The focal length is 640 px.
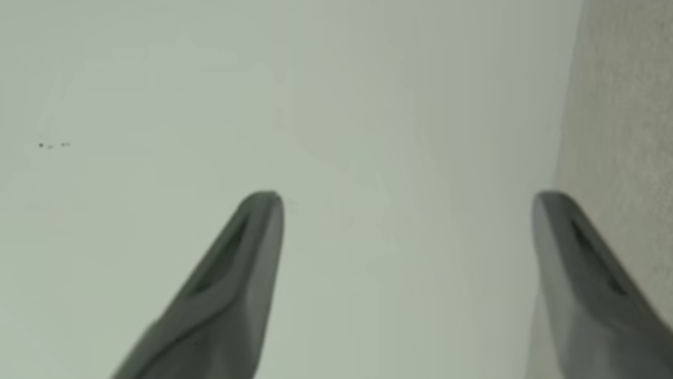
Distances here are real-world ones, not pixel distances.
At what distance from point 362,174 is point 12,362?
611 mm

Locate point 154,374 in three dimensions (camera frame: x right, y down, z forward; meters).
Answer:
(-0.022, 0.022, 0.077)

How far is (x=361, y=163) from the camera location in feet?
2.369

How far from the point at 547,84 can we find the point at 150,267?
539mm

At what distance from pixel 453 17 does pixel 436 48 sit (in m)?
0.037

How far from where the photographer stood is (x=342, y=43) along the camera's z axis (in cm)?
63.8

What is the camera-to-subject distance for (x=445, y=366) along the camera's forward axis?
925 millimetres

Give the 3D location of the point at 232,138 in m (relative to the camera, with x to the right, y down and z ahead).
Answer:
(-0.114, -0.058, 0.714)

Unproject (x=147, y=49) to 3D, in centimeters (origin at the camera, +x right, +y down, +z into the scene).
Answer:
(-19.1, -14.3, 65.7)

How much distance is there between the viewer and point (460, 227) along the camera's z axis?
77.0 cm

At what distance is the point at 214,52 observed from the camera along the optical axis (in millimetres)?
653

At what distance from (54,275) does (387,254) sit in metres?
0.430

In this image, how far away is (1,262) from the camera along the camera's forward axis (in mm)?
839

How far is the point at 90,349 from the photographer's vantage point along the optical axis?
0.933 meters

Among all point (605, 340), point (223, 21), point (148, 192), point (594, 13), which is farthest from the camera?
point (148, 192)

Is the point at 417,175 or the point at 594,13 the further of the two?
the point at 417,175

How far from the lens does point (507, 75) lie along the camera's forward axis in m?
0.646

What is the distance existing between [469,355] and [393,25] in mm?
517

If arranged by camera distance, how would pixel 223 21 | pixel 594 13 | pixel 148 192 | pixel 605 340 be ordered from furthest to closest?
pixel 148 192, pixel 223 21, pixel 594 13, pixel 605 340

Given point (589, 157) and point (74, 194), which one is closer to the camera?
point (589, 157)

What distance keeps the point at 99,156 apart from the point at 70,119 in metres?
0.052

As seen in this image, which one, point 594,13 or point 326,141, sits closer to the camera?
point 594,13

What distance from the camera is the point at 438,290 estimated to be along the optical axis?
83.6 cm
